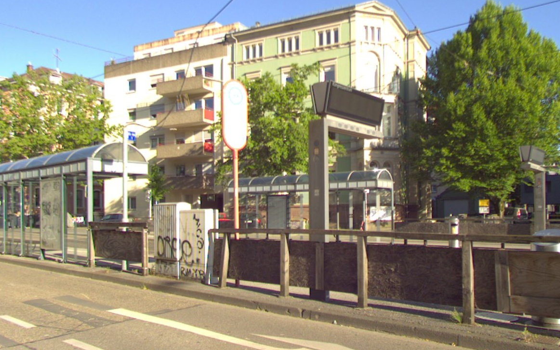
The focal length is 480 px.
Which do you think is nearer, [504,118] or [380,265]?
[380,265]

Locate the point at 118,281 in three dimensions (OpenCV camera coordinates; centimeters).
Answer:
(-320, 207, 948)

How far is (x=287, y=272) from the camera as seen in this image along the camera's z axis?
7226 mm

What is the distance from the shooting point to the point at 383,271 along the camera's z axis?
625 centimetres

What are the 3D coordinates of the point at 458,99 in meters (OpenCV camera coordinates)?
(11.34, -4.62, 30.73)

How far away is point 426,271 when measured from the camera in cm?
585

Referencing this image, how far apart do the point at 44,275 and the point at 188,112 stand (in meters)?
31.3

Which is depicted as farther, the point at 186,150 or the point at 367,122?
the point at 186,150

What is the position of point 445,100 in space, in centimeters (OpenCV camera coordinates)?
(1144, -492, 3329)

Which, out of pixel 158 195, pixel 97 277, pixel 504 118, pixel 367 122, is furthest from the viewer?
pixel 158 195

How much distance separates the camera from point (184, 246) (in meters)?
9.05

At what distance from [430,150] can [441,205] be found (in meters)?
21.2

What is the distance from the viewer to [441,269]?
5.68 metres

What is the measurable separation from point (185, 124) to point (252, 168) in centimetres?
1138

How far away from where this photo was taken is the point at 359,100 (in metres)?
7.76

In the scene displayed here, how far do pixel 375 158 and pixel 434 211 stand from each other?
19564 millimetres

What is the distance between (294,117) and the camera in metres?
34.9

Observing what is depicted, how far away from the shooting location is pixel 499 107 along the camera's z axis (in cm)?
2822

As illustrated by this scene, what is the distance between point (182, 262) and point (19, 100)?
41.3 meters

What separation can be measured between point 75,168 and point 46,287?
3.51 m

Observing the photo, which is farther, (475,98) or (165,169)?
(165,169)

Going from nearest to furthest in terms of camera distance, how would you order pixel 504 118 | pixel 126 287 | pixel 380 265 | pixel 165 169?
1. pixel 380 265
2. pixel 126 287
3. pixel 504 118
4. pixel 165 169

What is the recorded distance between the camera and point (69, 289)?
8983mm
